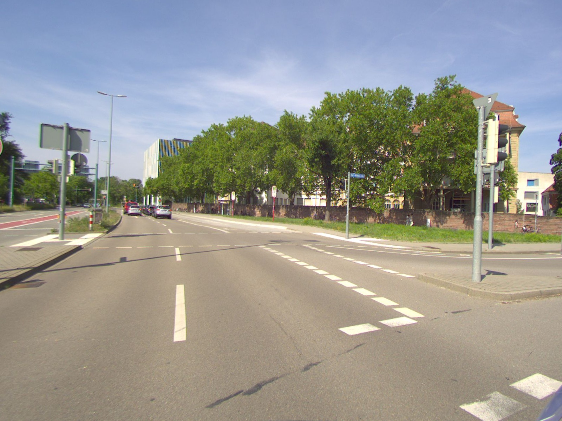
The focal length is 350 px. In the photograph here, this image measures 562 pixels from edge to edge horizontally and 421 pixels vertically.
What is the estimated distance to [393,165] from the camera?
43357mm

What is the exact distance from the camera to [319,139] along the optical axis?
31.1 meters

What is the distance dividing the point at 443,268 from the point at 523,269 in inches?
105

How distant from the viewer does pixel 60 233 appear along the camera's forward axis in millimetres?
17233

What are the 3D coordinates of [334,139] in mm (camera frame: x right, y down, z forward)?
(4770, -6102, 30813)

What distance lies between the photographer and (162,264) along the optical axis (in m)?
8.98

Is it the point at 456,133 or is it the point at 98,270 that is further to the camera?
the point at 456,133

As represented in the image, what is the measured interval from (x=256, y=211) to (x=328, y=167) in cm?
3275

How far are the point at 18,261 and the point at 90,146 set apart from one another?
7724mm

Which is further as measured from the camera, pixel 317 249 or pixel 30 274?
pixel 317 249

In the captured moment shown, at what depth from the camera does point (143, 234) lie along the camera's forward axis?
17662 millimetres

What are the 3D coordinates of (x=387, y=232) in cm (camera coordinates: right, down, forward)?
(704, 136, 2272)

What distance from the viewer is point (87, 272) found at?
25.9ft

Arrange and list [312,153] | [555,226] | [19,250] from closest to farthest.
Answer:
[19,250]
[312,153]
[555,226]

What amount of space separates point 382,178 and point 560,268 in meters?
34.4

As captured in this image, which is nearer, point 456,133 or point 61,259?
point 61,259

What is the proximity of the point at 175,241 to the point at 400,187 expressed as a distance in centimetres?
3354

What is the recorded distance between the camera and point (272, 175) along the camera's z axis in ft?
171

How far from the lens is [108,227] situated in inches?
792

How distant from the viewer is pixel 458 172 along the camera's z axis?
40304mm

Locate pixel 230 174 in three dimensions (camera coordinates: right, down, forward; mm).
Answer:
(-8481, -5928, 60333)

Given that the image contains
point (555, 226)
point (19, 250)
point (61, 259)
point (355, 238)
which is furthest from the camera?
point (555, 226)

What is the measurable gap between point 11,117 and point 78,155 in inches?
2516
